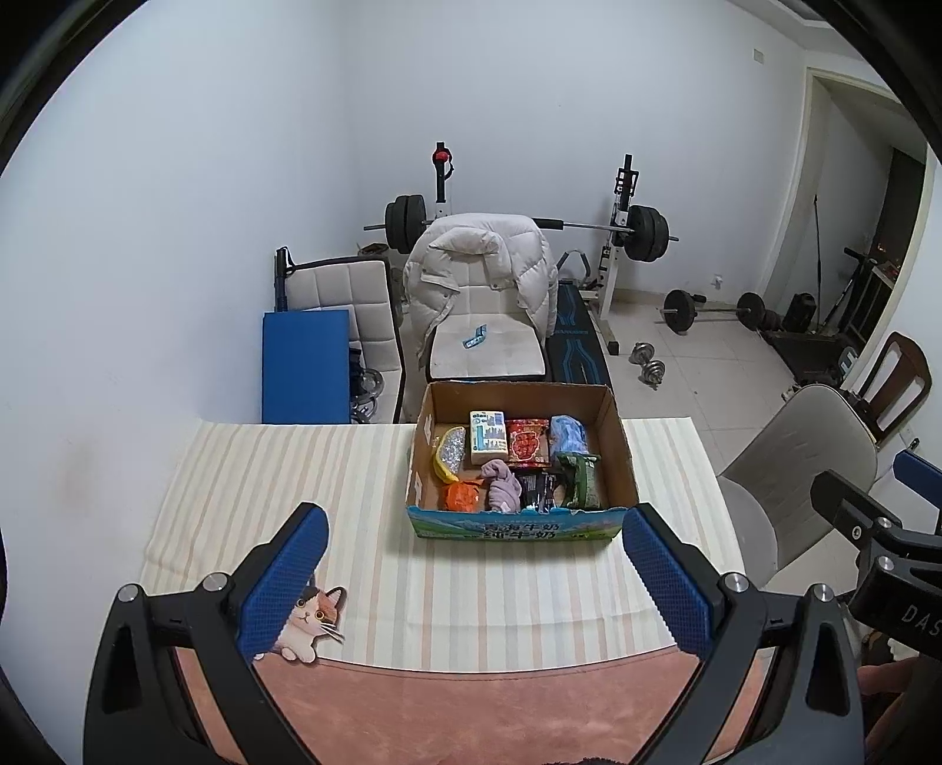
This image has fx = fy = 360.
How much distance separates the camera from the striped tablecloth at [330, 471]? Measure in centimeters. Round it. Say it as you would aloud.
Sixty-three centimetres
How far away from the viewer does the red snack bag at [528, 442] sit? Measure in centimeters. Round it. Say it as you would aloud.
Sixty-three centimetres
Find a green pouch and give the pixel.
[580, 480]
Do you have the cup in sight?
No
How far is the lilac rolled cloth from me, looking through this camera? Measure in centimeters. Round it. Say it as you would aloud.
Fifty-six centimetres
